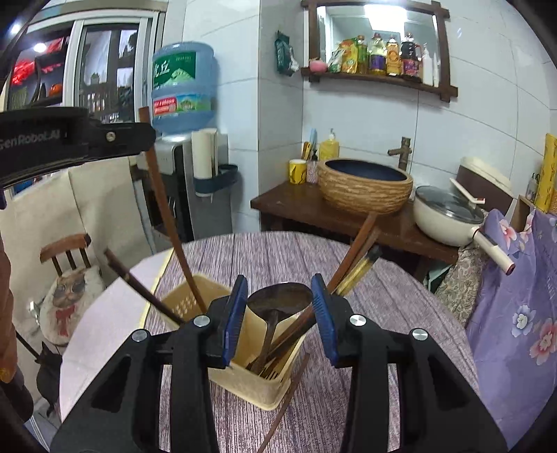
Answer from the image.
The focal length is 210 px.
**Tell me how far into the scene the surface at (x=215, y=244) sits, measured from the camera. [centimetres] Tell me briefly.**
In camera coordinates, the surface at (x=215, y=244) has a depth of 54.3 centimetres.

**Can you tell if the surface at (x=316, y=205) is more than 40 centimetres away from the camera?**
yes

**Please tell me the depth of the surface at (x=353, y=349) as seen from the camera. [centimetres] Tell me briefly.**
The surface at (x=353, y=349) is at a depth of 6.6 centimetres.

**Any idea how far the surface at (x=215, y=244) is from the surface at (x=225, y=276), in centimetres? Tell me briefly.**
The 3D distance between the surface at (x=215, y=244) and the surface at (x=225, y=276) comes to 13.1 centimetres.

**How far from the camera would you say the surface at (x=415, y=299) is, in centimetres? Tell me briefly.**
Looking through the camera, the surface at (x=415, y=299) is about 36.6 centimetres away.

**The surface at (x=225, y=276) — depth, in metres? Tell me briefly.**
From where the picture was taken, the surface at (x=225, y=276) is about 0.439 metres away.

